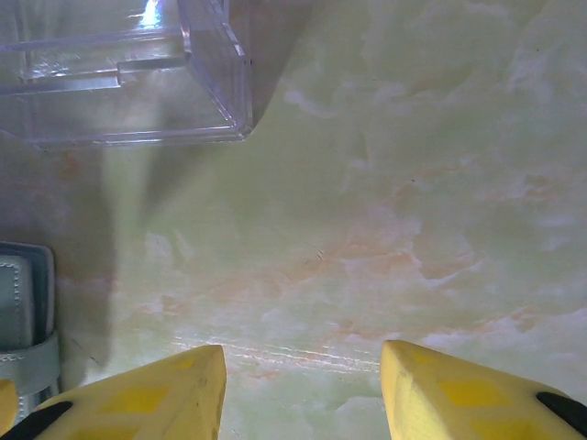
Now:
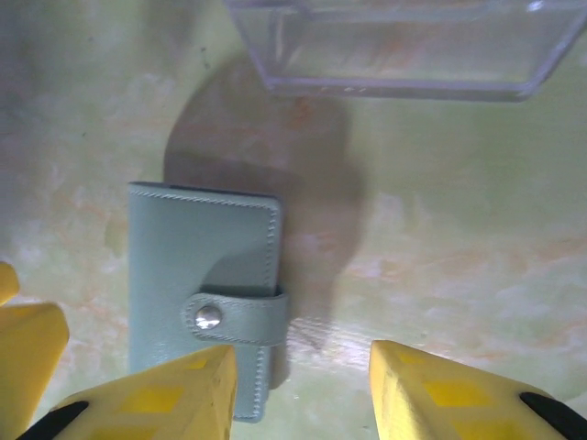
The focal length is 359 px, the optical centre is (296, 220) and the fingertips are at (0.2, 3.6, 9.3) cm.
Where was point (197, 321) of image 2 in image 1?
out of view
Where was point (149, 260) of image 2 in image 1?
out of view
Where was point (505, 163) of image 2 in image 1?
[244, 196]
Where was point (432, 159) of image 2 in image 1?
[185, 198]
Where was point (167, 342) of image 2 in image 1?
out of view
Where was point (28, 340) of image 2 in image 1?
out of view
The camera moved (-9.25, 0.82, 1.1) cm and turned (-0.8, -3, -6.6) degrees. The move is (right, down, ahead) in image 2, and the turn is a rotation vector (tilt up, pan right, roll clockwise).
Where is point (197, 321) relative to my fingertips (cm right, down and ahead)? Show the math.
Match in image 1: out of view, so can't triangulate
Estimated depth ~ 15.1 cm
Right of the camera = (x - centre x) * depth / focal length = (197 - 296) * 15.1 / 359 = -4.2 cm
Down from the camera = (y - centre y) * depth / focal length = (321 - 220) * 15.1 / 359 = 4.2 cm
From the fingertips = (right, down, depth) - fingertips = (-4.2, 4.2, 15.1) - (0.2, 3.6, 9.3) = (-4.4, 0.6, 5.8) cm
Between the fingers? no
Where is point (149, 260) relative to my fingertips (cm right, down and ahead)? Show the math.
Match in image 1: out of view, so can't triangulate
Estimated depth ~ 16.2 cm
Right of the camera = (x - centre x) * depth / focal length = (149 - 296) * 16.2 / 359 = -6.6 cm
Down from the camera = (y - centre y) * depth / focal length = (260 - 220) * 16.2 / 359 = 1.8 cm
From the fingertips = (right, down, depth) - fingertips = (-6.6, 1.8, 16.2) - (0.2, 3.6, 9.3) = (-6.8, -1.8, 6.9) cm
Between the fingers? no
